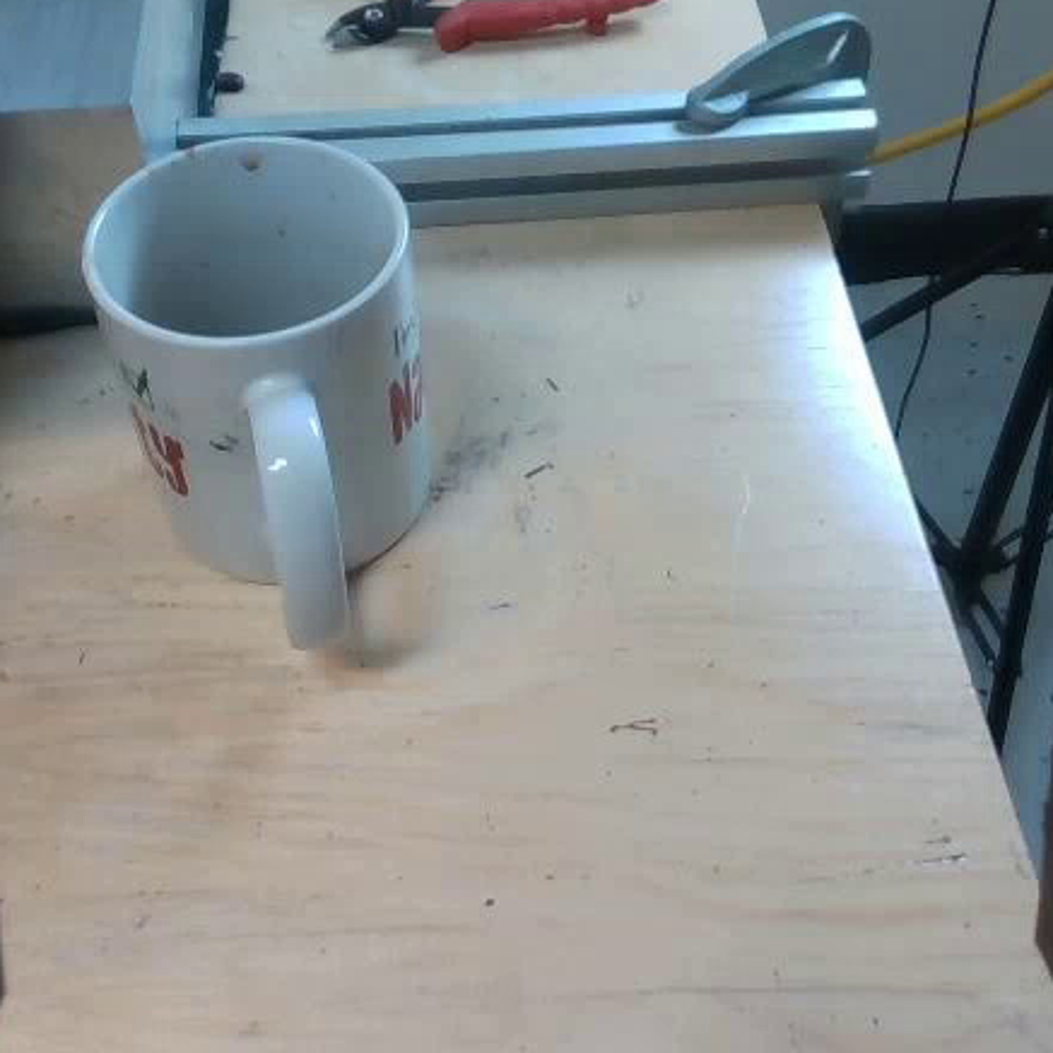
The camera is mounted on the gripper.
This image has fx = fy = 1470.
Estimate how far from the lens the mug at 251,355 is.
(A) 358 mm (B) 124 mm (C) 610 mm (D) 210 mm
(A) 358 mm
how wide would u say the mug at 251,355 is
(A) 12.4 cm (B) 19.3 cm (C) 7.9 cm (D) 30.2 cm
(C) 7.9 cm
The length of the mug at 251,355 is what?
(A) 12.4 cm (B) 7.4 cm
(A) 12.4 cm
